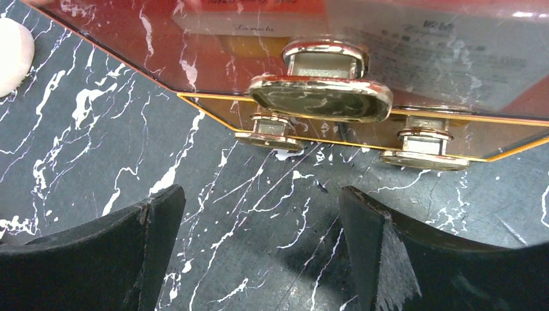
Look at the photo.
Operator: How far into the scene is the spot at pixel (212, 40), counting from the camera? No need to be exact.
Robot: The depth is 8 cm.
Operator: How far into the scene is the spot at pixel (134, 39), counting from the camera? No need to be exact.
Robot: The depth is 9 cm.
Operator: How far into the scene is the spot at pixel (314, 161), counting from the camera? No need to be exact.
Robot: The depth is 19 cm.
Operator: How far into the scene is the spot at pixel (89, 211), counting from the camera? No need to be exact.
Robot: The depth is 24 cm.
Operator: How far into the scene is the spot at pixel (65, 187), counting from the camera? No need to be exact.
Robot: The depth is 26 cm.
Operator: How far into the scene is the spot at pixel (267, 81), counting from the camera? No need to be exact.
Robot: The depth is 7 cm.
